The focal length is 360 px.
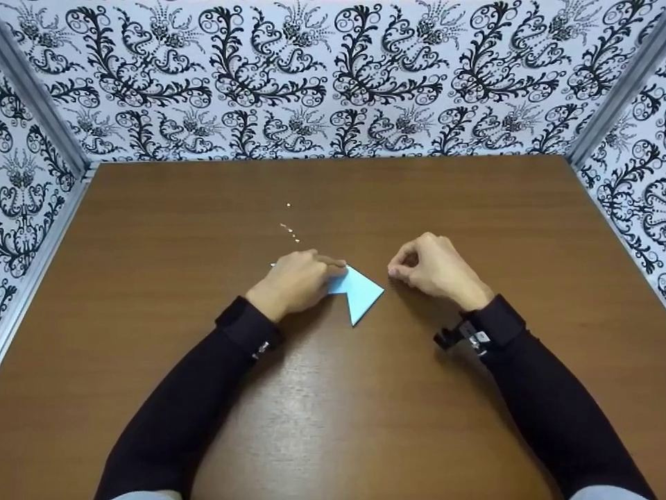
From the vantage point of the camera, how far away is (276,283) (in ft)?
1.72

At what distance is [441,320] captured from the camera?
2.013ft

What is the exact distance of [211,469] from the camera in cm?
46.8

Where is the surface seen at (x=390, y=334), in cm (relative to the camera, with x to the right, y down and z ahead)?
(9.2, 13.6, 59.4)

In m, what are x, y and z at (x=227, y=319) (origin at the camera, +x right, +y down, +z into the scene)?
(-0.146, 0.096, 0.491)

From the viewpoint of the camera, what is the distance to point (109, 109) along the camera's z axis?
0.75 m

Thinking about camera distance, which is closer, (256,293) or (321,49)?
(256,293)

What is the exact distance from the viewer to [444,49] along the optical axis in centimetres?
69.3

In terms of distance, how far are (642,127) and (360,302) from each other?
0.67 m

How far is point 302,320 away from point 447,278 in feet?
0.79

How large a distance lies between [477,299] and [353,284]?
21.8 centimetres

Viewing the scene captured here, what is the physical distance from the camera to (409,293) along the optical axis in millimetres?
644

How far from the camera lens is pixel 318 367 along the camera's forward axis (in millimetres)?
555

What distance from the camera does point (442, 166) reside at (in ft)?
2.90

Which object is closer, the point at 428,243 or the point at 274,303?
the point at 274,303

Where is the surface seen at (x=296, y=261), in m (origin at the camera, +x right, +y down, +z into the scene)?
(-0.057, 0.019, 0.560)

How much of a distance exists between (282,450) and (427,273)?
0.32m

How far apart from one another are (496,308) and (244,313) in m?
0.34

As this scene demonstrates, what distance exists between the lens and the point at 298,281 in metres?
0.54

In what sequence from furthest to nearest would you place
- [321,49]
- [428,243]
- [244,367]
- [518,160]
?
[518,160]
[321,49]
[428,243]
[244,367]

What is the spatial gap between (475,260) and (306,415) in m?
0.42

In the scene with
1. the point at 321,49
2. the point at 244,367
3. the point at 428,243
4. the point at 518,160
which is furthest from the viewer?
the point at 518,160
